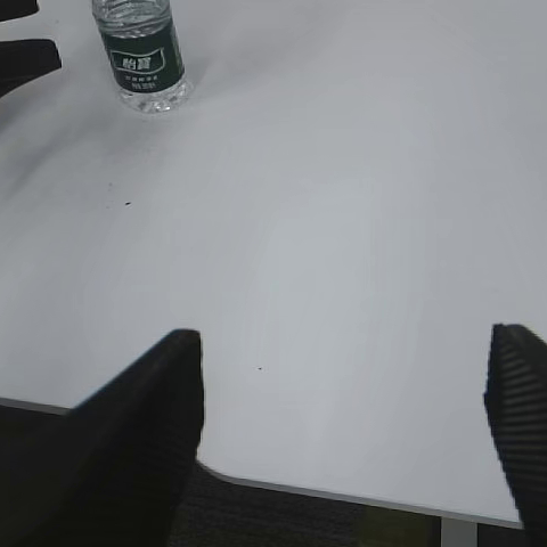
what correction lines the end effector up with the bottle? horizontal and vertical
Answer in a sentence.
15.7 centimeters to the left and 5.1 centimeters up should do it.
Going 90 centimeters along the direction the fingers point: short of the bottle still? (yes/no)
no
